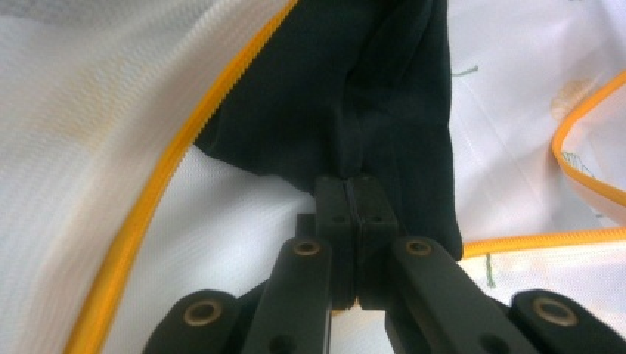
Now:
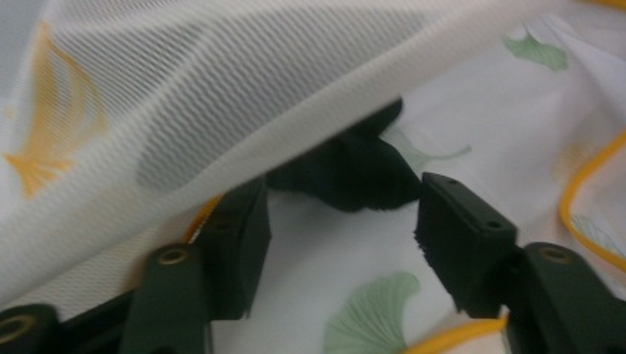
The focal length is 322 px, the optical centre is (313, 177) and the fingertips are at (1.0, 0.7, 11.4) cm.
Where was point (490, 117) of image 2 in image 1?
[500, 38]
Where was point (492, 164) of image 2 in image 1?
[496, 88]
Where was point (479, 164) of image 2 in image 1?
[483, 86]
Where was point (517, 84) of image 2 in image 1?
[530, 8]
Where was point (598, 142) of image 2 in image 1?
[599, 79]
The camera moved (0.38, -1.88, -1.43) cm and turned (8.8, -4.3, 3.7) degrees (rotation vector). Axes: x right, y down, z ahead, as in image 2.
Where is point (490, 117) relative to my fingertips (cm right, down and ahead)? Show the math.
Same point in image 1: (500, 38)
Lens distortion: small
Without the rotation = (500, 38) rotated by (-8.8, 4.3, -3.7) degrees = (514, 76)
Shift in y = 76 - 117 = -41 px
Pixels from centre = 76 - 177 = -101 px
Depth = (focal length * move down - pixels from centre * move ahead) / shift = (322 * (-1.88) - (-101) * (-1.43)) / (-41) = (-605.36 - 144.43) / (-41) = -749.79 / (-41) = 18.3 cm
Right of the camera ~ 10.2 cm
Down from the camera ~ -3.5 cm
Offset = (right, down, depth) - fingertips = (10.2, -3.5, 18.3) - (1.0, 0.7, 11.4) = (9.2, -4.2, 6.9) cm
Between the fingers? no
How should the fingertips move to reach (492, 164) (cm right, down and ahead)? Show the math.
Same point in image 1: (496, 88)
Lens distortion: small
Without the rotation = (496, 88) rotated by (-8.8, 4.3, -3.7) degrees = (518, 124)
Shift in y = 124 - 164 = -40 px
Pixels from centre = 124 - 177 = -53 px
Depth = (focal length * move down - pixels from centre * move ahead) / shift = (322 * (-1.88) - (-53) * (-1.43)) / (-40) = (-605.36 - 75.79) / (-40) = -681.15 / (-40) = 17.0 cm
Right of the camera ~ 9.6 cm
Down from the camera ~ -0.7 cm
Offset = (right, down, depth) - fingertips = (9.6, -0.7, 17.0) - (1.0, 0.7, 11.4) = (8.6, -1.4, 5.6) cm
Between the fingers? no
